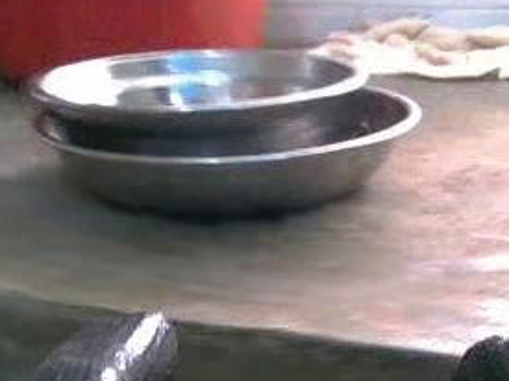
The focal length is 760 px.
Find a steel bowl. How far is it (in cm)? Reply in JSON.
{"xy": [130, 87], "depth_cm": 37.4}
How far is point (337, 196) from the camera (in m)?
0.32
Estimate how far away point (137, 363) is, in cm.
8.4
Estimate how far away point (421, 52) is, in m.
0.65
